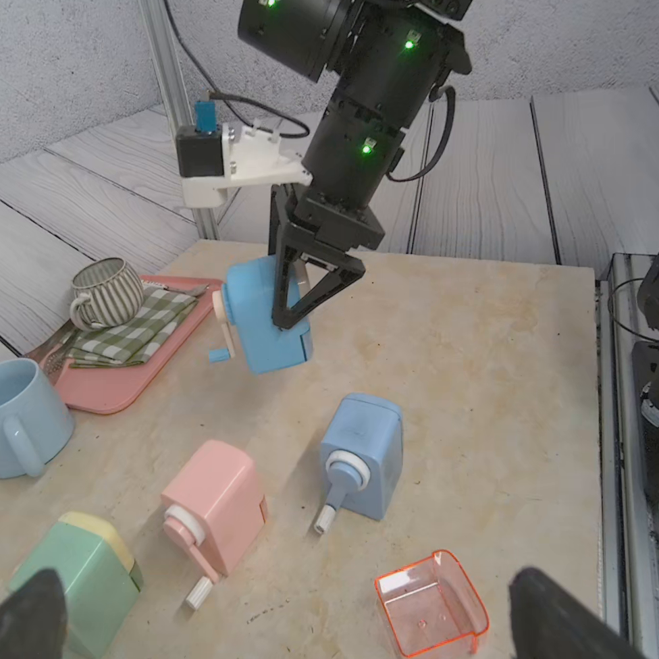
remaining fingertip advance to the bright blue pencil sharpener:
0.26 m
remaining fingertip advance to the tray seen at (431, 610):
0.14 m
lateral correction for the tray:
right by 0.11 m
the tray height off gripper centerline, wrist view:
down by 0.22 m
